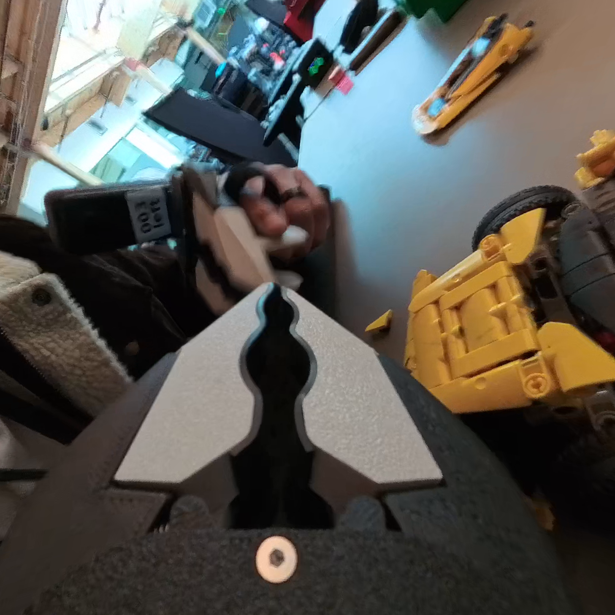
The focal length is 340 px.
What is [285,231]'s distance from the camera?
0.21m

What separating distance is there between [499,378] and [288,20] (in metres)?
3.17

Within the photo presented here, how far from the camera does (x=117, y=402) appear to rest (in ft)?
0.25

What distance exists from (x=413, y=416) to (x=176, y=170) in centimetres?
23.0

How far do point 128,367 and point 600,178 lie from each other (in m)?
0.34

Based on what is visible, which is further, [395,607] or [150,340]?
[150,340]

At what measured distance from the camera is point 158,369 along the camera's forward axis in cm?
8.7

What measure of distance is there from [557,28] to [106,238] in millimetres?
348

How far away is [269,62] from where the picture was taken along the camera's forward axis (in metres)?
4.18

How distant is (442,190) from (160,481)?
270 millimetres

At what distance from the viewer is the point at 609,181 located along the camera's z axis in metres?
0.12

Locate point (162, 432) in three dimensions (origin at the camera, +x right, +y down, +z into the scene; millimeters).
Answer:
(-32, 27, 70)

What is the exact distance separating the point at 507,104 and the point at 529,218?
176 mm

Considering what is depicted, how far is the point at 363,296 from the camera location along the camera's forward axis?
27.2 centimetres

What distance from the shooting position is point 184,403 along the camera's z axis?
0.254 feet

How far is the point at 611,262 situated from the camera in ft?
0.35

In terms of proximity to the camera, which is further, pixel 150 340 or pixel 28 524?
pixel 150 340

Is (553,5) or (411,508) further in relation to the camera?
(553,5)

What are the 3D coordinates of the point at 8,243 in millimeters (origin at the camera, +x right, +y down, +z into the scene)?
(-274, -58, 293)

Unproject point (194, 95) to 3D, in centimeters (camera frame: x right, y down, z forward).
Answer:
(-43.4, -79.0, 129.4)

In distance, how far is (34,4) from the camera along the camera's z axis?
13.140ft
